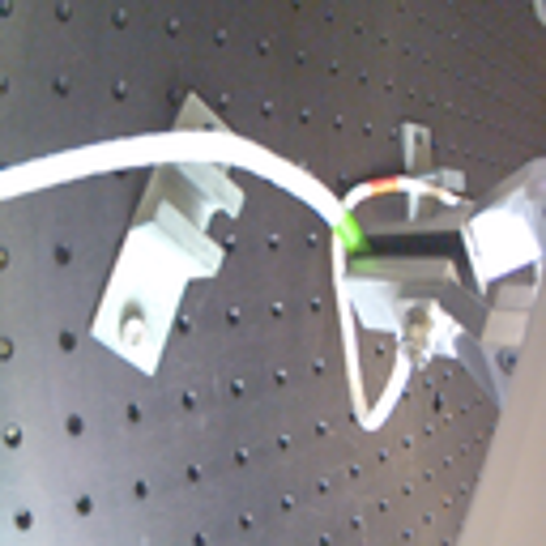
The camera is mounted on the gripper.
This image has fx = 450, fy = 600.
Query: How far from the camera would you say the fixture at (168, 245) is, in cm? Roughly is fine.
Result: 16 cm
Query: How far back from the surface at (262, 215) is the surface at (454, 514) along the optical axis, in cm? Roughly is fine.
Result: 10 cm
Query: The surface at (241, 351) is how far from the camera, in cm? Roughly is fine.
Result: 20 cm
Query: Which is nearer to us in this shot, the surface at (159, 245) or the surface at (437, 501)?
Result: The surface at (159, 245)
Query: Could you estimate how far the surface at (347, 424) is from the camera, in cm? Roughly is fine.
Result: 24 cm
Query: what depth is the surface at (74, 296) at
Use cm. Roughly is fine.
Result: 16 cm
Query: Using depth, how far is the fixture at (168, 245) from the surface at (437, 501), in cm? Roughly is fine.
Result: 24 cm
